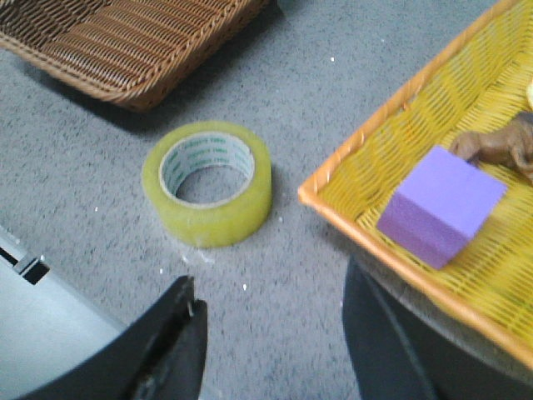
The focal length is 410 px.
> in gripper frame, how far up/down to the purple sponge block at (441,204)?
0.041 m down
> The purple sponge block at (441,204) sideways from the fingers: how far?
0.122 m right
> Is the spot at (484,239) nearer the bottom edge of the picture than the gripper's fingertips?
no
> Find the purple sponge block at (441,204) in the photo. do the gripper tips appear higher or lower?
lower
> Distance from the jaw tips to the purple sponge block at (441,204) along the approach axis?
0.173 m
